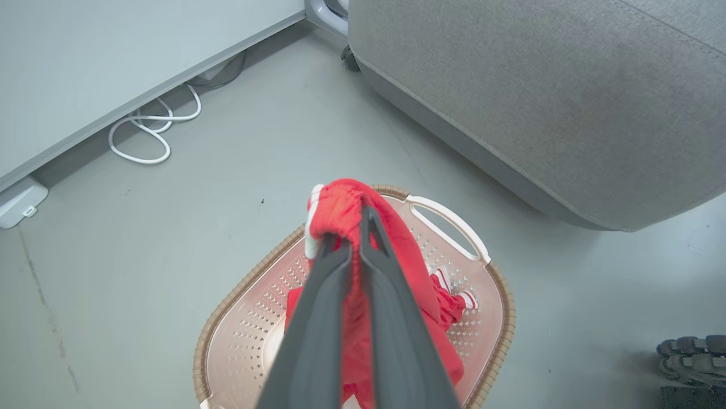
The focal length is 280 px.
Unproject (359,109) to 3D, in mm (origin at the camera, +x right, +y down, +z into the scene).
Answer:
(-7, -195, 624)

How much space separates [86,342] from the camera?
1.265 ft

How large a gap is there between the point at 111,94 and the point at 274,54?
14.46 inches

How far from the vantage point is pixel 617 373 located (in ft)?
1.28

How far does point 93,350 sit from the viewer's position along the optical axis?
38.1cm

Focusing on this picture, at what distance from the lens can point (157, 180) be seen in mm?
516

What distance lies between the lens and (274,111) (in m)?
0.61

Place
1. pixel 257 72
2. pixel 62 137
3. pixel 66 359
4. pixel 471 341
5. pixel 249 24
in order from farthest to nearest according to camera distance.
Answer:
pixel 257 72
pixel 249 24
pixel 62 137
pixel 66 359
pixel 471 341

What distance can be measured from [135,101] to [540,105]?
676 millimetres

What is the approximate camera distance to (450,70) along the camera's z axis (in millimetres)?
390

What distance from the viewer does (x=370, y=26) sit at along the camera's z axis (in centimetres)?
45.1

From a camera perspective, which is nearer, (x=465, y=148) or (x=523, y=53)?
(x=523, y=53)

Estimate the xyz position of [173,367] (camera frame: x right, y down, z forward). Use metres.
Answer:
(-0.268, 0.241, 0.379)

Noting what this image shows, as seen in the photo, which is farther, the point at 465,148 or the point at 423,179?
the point at 423,179

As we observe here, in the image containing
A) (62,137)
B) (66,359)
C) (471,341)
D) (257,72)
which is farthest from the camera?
(257,72)

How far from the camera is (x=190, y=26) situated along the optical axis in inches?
19.80

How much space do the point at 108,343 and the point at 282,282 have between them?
11.72 inches

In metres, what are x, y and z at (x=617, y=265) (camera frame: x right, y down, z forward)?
(0.441, 0.119, 0.466)

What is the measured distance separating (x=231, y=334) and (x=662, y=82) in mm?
494

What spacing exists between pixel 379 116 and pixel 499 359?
0.50m

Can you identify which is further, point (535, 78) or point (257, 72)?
point (257, 72)

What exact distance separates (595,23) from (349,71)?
1.699ft

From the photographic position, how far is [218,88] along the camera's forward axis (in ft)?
2.09
